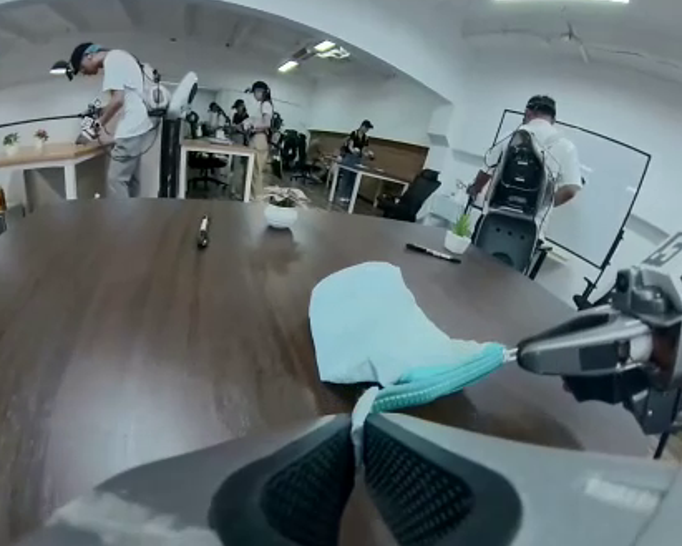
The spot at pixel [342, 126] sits 487 centimeters from the camera.
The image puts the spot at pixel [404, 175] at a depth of 397 centimeters.
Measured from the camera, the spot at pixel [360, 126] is 405 centimeters away.
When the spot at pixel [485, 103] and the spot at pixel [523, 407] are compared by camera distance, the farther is the spot at pixel [485, 103].
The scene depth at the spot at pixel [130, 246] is 30 centimeters.
